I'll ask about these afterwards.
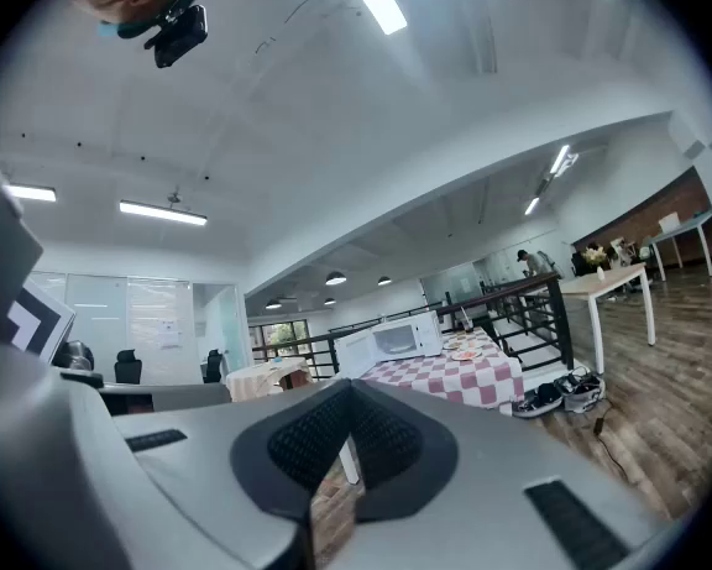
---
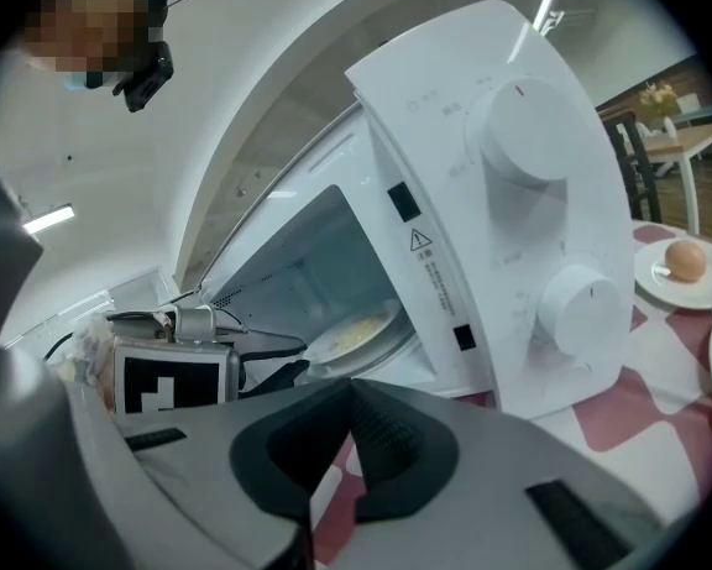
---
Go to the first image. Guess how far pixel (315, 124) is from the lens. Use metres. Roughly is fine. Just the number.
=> 1.9
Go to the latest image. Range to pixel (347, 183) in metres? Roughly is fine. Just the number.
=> 0.1
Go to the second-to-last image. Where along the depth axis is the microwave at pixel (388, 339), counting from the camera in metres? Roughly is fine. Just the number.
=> 1.2
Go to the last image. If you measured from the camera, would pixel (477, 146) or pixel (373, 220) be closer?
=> pixel (477, 146)
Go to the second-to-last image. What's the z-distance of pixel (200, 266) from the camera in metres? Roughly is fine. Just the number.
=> 2.8
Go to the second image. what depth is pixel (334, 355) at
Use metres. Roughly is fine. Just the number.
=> 0.2
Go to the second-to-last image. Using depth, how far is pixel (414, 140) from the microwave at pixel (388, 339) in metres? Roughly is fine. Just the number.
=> 2.1
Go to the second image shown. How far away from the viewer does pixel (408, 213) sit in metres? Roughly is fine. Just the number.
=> 0.1
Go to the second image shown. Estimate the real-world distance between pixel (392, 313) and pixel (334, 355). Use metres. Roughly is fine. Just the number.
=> 0.1
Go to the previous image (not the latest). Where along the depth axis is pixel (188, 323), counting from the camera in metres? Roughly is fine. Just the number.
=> 2.5
